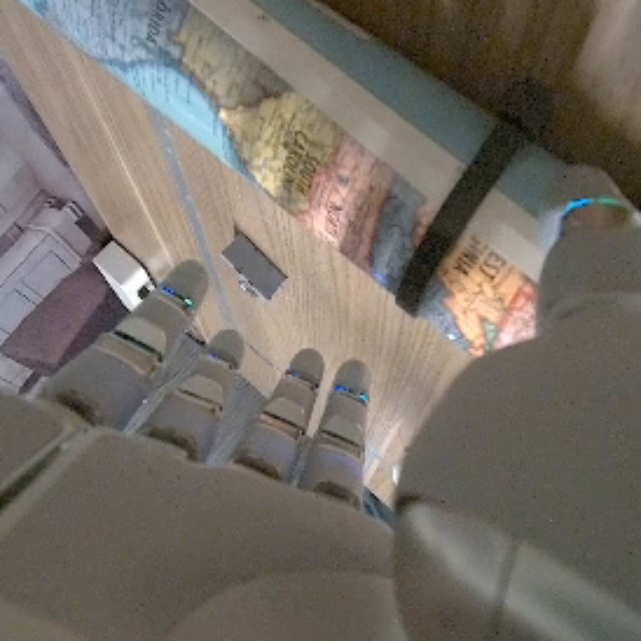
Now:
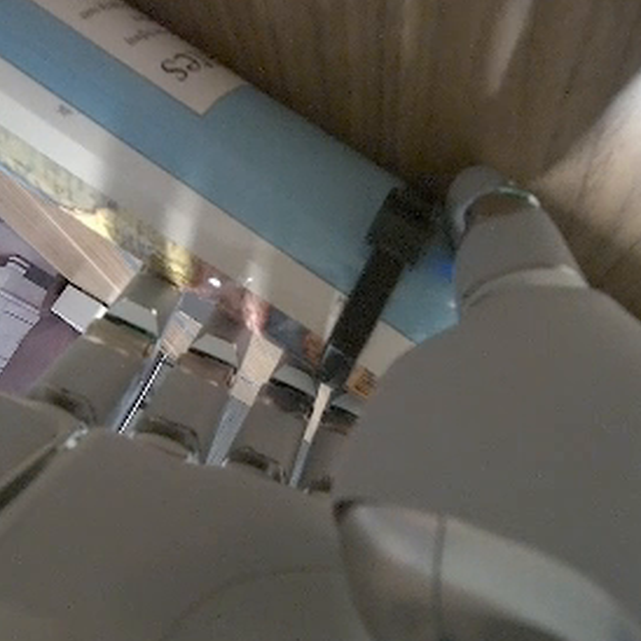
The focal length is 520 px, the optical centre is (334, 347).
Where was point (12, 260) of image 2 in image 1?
[69, 206]
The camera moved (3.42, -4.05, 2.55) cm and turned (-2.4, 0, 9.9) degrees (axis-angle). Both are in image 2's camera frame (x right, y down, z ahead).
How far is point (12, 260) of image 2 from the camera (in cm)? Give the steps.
Match in image 1: (69, 206)
Lens distortion: small, but non-square pixels can throw off triangulation
Depth by eye ≈ 70.5 cm
